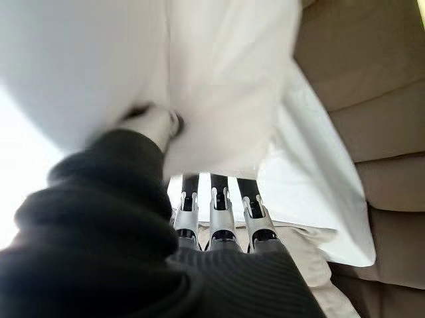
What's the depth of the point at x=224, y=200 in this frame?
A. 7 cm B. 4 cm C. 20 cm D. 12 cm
D.
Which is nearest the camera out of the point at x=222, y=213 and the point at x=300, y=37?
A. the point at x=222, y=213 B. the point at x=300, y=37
A.
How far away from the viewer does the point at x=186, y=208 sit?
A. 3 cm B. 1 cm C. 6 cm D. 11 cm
D.
